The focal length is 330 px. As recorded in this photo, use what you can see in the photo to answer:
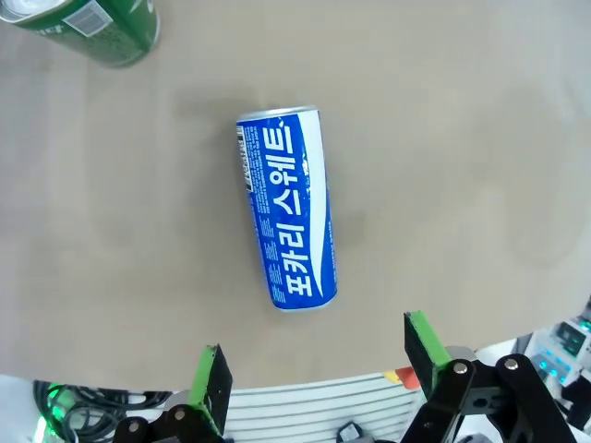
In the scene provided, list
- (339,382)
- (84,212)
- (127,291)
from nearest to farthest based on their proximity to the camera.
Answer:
(84,212), (127,291), (339,382)

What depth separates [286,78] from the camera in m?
0.220

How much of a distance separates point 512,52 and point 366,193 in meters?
0.223

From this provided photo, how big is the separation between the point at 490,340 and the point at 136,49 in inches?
19.49

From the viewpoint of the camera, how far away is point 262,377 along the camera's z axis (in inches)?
11.81

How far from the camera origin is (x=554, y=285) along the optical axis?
39.8 centimetres

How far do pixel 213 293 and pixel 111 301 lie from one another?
0.086 meters

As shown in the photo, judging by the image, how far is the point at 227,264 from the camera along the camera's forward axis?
25.3 centimetres

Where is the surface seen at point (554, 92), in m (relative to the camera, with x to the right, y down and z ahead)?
(0.304, -0.158, 0.286)

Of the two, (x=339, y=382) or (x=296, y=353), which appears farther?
(x=339, y=382)

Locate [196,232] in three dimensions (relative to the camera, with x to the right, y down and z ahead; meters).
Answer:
(-0.074, 0.004, 0.239)

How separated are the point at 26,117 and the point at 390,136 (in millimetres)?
283

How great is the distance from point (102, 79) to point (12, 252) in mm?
158

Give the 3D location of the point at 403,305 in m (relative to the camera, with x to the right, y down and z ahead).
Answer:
(0.105, 0.078, 0.314)

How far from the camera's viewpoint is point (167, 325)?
257 mm

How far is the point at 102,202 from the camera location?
214mm

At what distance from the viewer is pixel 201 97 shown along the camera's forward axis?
210mm

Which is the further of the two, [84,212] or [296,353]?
[296,353]

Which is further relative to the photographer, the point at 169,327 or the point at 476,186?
the point at 476,186

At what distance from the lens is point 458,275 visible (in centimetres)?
32.3

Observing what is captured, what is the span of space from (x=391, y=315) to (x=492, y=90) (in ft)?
0.798

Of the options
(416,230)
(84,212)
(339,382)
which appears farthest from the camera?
(339,382)

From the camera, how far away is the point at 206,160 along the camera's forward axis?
0.225 meters
